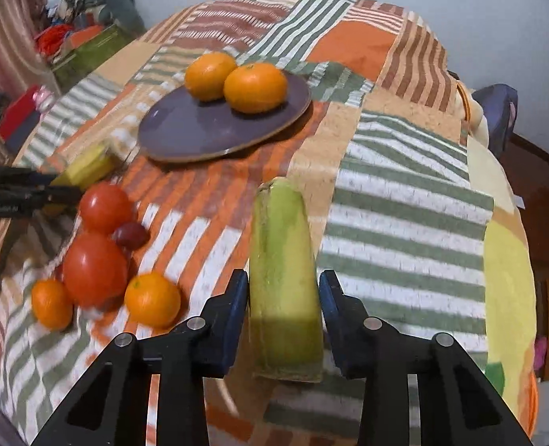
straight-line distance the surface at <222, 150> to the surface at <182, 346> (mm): 156
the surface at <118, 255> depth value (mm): 134
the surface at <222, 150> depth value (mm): 187
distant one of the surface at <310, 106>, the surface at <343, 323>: surface at <310, 106>
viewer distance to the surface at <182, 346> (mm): 66
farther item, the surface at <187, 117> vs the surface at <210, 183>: surface at <187, 117>
